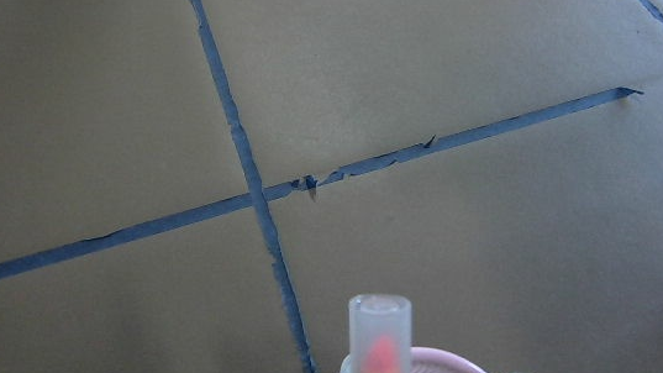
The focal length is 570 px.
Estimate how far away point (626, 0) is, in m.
0.540
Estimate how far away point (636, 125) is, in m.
0.454
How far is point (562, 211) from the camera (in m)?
0.403
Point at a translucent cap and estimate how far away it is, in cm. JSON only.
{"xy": [380, 319], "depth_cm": 14.9}
